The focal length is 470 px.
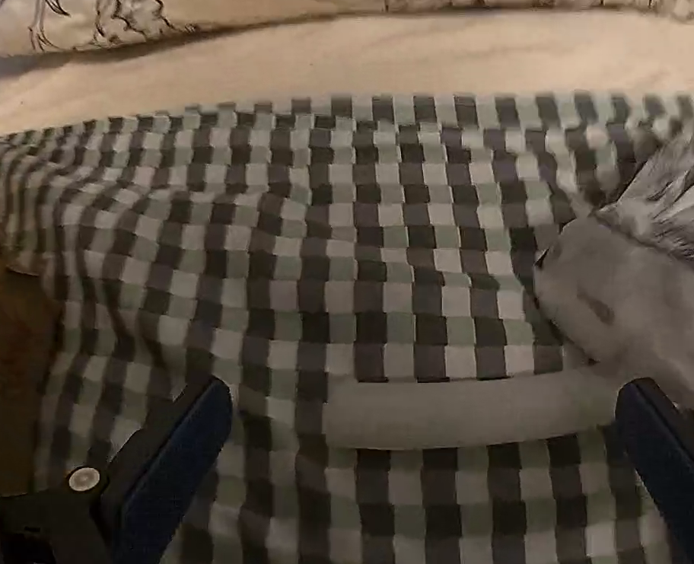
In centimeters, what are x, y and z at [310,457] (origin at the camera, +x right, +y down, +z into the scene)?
(-1.2, 5.1, 13.0)

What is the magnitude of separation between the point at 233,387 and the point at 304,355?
0.025 m

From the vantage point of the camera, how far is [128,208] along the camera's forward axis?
178 millimetres

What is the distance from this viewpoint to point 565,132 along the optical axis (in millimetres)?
182

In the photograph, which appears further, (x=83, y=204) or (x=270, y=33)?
(x=270, y=33)

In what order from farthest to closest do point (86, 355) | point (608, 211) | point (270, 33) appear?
point (270, 33) > point (86, 355) > point (608, 211)

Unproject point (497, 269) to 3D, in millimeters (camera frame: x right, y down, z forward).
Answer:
(51, -4, 155)

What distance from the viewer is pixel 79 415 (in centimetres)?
14.2

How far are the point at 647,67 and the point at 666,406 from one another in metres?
0.224

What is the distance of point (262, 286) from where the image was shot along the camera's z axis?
0.522 ft

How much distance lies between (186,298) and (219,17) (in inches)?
7.06

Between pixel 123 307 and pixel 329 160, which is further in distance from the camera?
pixel 329 160

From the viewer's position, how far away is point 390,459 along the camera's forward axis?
0.129m

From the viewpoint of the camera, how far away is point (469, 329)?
0.145 metres

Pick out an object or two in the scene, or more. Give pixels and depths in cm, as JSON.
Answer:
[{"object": "white tube", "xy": [463, 411], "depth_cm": 13.1}]

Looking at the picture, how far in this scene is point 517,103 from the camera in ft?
0.643

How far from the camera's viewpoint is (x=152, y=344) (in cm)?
15.1

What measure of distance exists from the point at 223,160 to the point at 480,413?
144 millimetres
